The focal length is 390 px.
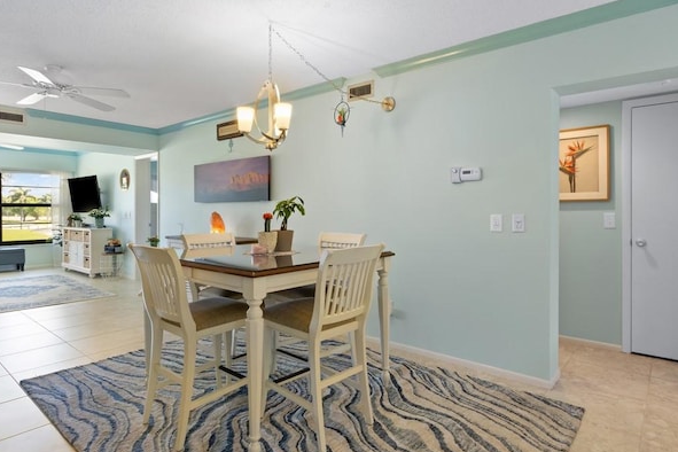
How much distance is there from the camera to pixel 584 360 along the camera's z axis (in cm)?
309

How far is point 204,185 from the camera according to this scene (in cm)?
491

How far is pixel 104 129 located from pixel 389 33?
420cm

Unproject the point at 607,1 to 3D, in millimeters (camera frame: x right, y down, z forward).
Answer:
(1525, -1275, 2269)

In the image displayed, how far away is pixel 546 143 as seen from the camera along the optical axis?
8.36 ft

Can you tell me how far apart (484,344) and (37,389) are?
297cm

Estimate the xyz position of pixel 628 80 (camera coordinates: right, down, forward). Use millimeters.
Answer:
(1728, -869, 2389)

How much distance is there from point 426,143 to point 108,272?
6.24 m

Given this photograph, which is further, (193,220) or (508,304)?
(193,220)

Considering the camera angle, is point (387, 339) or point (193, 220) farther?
point (193, 220)

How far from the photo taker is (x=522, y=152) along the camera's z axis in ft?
8.64

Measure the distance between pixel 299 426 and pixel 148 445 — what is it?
2.40 feet

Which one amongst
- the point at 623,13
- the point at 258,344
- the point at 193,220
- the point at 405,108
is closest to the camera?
the point at 258,344

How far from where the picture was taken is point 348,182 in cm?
353

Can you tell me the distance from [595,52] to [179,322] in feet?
9.19

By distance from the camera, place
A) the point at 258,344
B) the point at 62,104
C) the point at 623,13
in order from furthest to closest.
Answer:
the point at 62,104 > the point at 623,13 > the point at 258,344

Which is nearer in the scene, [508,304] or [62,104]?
[508,304]

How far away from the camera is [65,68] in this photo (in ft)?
10.5

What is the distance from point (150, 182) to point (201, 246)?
441 centimetres

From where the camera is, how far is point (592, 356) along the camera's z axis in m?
3.19

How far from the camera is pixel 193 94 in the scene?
4.02m

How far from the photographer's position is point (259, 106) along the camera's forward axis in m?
4.31

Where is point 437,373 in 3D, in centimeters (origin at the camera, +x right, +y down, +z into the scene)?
(69, 103, 276)
